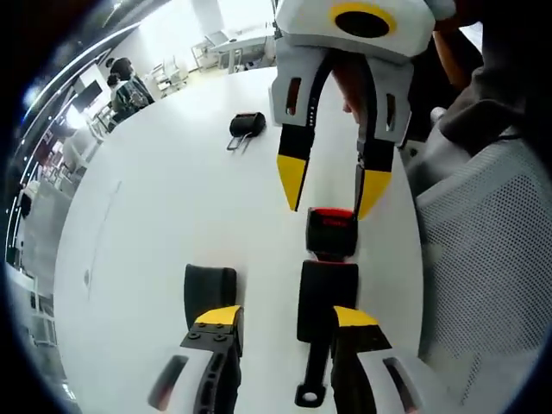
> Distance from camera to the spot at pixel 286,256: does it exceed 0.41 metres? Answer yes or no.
No
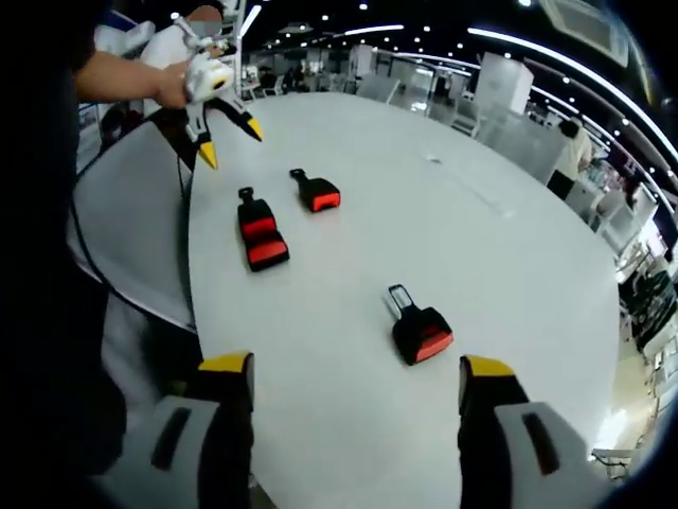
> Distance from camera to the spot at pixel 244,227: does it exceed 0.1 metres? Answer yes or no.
Yes
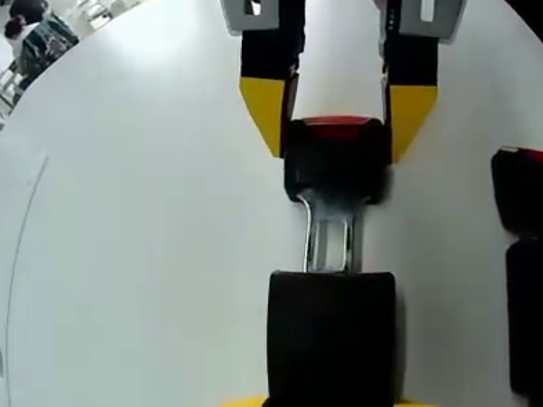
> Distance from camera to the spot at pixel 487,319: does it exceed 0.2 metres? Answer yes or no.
No
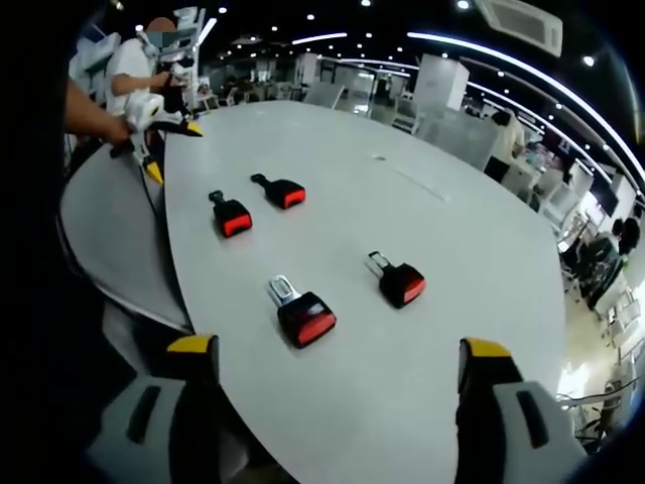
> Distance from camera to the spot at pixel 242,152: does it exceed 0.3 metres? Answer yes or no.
Yes
